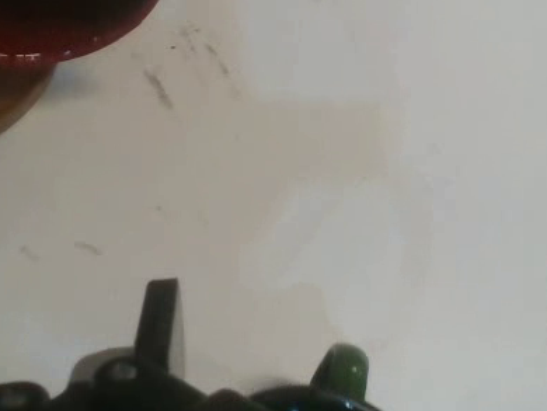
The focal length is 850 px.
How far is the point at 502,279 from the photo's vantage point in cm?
39.6

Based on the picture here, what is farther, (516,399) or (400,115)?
(400,115)

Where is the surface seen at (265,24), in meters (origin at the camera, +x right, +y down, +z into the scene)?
(-0.004, -0.092, 0.425)

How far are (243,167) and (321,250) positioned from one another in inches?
2.05

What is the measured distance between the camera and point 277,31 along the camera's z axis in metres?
0.42

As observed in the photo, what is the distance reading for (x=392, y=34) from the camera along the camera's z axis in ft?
1.43

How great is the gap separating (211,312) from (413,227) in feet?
0.34

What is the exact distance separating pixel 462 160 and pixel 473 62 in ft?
0.19

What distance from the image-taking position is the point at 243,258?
1.230 feet

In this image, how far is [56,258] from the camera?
14.06 inches

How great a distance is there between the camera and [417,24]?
1.452 ft

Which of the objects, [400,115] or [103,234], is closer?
[103,234]

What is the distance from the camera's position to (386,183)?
404 millimetres

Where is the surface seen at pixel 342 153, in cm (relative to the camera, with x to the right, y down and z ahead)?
(3.3, -2.5, 40.5)

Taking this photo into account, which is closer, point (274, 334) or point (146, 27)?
point (274, 334)

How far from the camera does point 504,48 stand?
447 millimetres

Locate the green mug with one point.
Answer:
[342, 378]

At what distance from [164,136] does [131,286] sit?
0.07m
